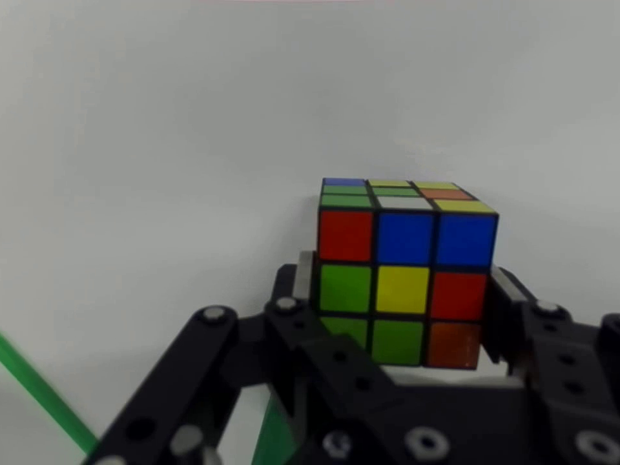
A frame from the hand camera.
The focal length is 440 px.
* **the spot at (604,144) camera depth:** 18.7 cm
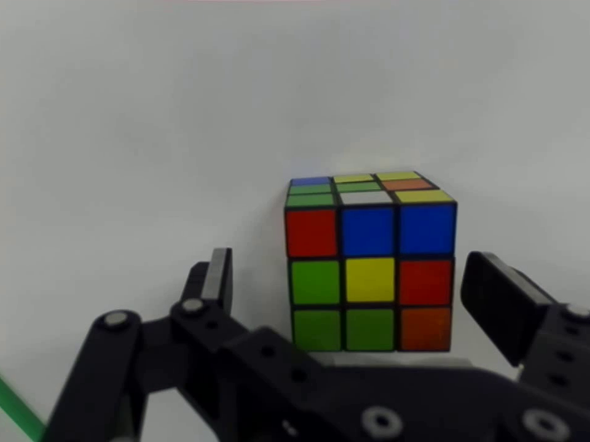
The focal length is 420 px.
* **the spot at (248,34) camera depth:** 17.2 cm
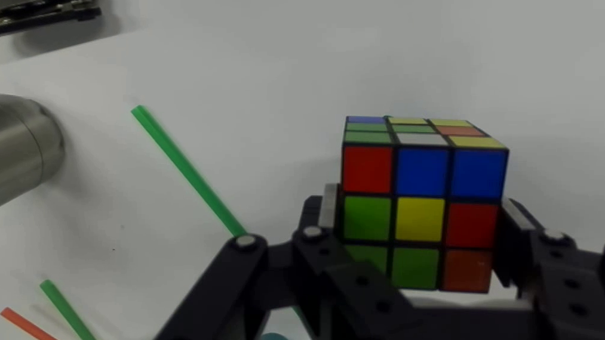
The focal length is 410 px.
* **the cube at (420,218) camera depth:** 14.7 cm
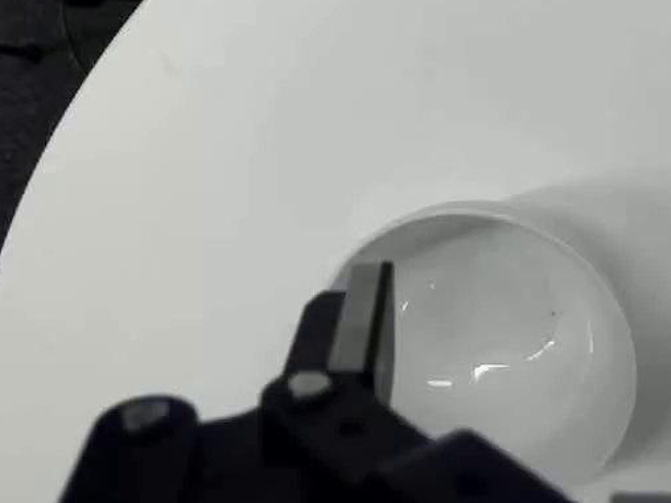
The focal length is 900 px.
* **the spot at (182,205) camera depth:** 53.6 cm
